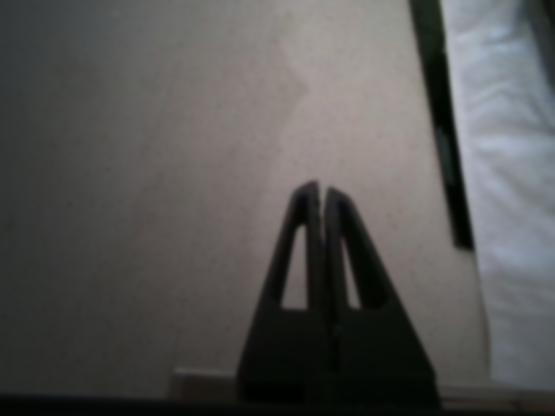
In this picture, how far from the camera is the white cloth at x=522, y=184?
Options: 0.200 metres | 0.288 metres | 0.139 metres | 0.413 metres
0.288 metres
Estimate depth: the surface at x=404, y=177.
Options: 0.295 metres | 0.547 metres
0.295 metres
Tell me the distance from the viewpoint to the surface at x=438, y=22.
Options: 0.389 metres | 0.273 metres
0.389 metres
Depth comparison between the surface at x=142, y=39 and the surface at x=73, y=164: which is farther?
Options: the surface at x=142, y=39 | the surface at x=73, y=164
the surface at x=142, y=39
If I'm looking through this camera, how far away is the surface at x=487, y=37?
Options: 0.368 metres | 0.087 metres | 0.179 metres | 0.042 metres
0.368 metres
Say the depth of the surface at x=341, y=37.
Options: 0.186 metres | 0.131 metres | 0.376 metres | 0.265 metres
0.376 metres
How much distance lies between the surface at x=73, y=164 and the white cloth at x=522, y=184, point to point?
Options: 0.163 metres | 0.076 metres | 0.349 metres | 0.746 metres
0.349 metres
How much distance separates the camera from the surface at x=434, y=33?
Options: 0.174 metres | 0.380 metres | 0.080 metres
0.380 metres
